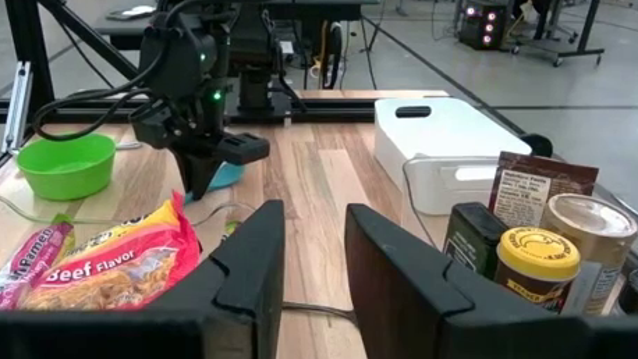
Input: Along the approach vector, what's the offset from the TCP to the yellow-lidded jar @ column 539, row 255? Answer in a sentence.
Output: The fingertips would draw level with the yellow-lidded jar @ column 539, row 255 after a forward move of 16.0 centimetres.
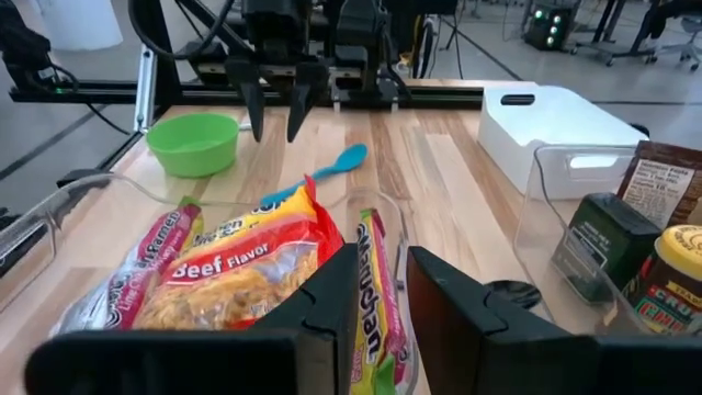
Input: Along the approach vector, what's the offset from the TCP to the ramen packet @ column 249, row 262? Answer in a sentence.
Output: The fingertips would draw level with the ramen packet @ column 249, row 262 after a forward move of 7.5 centimetres.
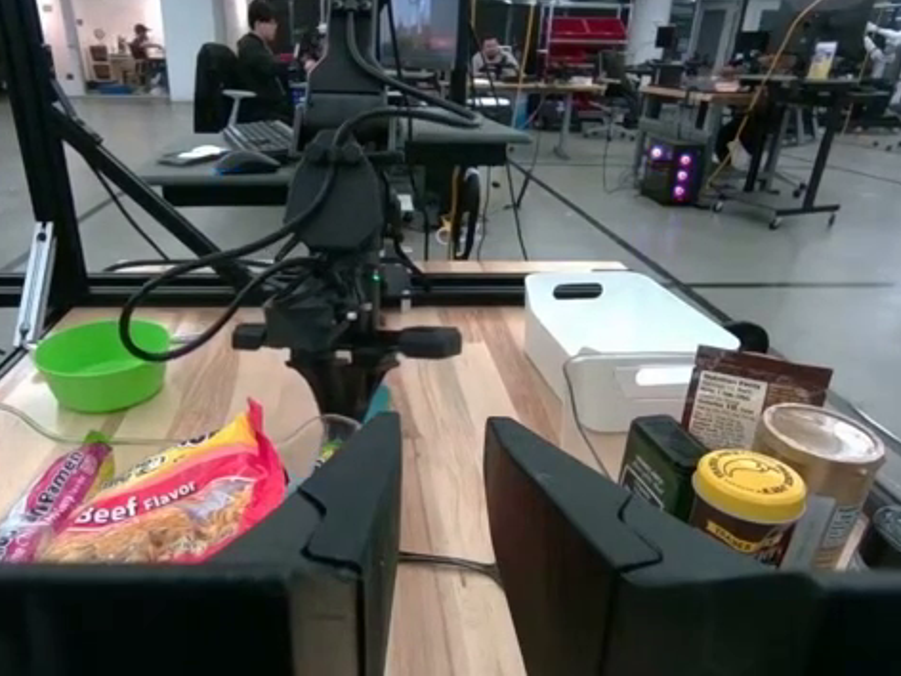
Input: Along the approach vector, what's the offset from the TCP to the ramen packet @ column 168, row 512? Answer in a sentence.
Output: The fingertips would draw level with the ramen packet @ column 168, row 512 after a forward move of 12.8 centimetres.
